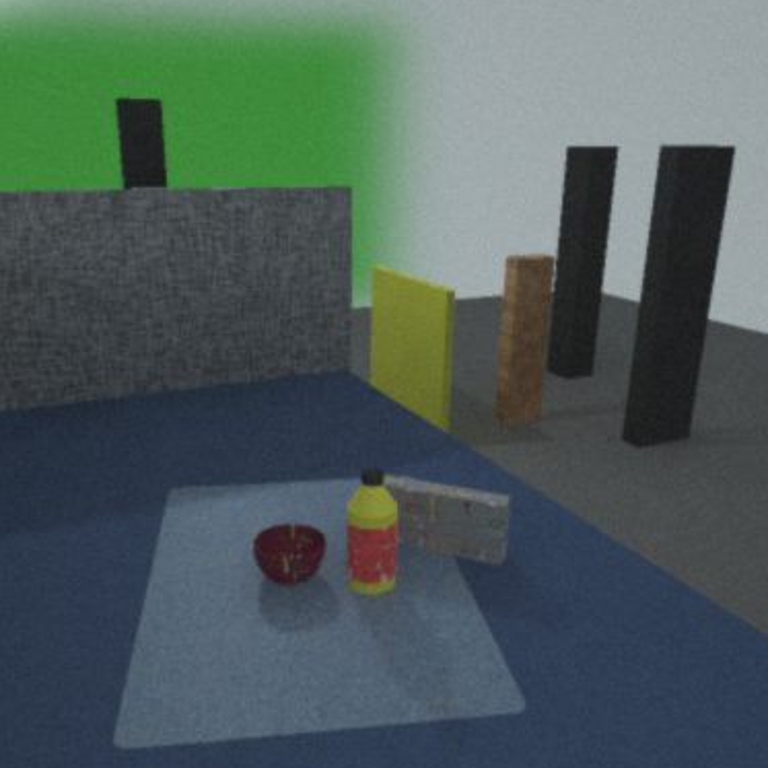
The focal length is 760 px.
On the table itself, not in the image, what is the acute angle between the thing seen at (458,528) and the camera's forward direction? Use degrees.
70
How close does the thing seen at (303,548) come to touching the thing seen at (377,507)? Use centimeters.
2.9
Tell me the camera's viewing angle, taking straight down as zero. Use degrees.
73
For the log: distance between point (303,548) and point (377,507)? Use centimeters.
16.5
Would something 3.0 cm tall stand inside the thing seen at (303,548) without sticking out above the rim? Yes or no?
Yes.
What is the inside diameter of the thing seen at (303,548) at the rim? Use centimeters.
9.6
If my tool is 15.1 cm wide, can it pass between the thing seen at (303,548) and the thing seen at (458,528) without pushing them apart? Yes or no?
No.
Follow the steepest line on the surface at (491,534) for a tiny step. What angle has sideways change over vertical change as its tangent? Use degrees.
1
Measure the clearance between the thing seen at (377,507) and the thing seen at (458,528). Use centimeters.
7.2
